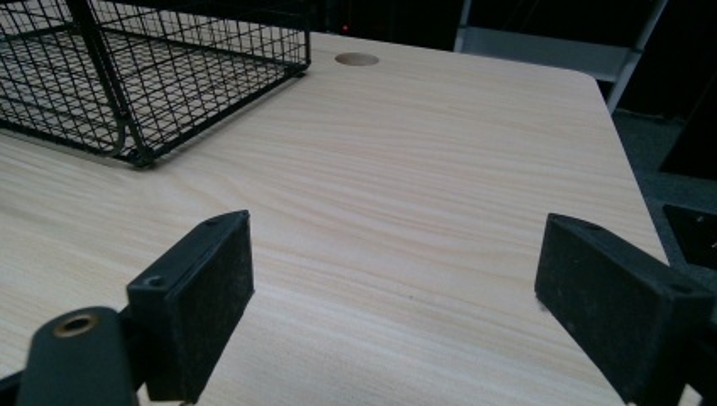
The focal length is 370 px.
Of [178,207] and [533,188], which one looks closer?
[178,207]

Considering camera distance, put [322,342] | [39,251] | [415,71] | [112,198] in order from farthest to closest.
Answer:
[415,71] > [112,198] > [39,251] > [322,342]

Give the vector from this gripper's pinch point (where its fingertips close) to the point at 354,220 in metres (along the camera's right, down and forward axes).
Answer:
(-0.010, 0.001, 0.086)

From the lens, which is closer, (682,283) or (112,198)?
(682,283)

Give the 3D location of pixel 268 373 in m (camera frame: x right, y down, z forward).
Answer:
(-0.032, 0.061, 0.132)

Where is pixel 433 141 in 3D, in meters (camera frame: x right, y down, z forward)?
(0.056, -0.046, 0.268)

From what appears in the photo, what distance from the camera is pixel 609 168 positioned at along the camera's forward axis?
24.8 cm

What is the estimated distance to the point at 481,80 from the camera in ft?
1.22

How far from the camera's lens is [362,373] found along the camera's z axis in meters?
0.13

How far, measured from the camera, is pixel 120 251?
0.17 m

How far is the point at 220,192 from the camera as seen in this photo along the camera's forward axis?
213 millimetres

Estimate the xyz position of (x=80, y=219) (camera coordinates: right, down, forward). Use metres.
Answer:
(-0.145, 0.008, 0.191)

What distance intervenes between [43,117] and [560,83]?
450mm

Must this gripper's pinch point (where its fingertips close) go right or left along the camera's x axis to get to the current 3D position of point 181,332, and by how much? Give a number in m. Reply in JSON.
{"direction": "left", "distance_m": 0.037}

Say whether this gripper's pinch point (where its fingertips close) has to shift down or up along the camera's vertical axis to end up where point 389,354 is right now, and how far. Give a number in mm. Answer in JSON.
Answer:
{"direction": "down", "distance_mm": 49}

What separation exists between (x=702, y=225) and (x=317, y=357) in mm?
1591

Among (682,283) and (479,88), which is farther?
(479,88)

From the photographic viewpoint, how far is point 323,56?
41.0 cm

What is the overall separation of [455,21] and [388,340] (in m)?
2.08

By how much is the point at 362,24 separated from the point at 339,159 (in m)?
2.03

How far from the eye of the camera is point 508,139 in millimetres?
276

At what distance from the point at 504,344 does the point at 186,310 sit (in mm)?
125

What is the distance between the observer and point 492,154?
0.26m

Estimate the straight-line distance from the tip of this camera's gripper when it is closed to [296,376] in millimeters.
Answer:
64

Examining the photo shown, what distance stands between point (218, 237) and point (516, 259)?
151 millimetres

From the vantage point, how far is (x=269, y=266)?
0.17 metres

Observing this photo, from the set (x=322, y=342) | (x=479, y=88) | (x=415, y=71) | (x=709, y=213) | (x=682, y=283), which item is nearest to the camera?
(x=682, y=283)
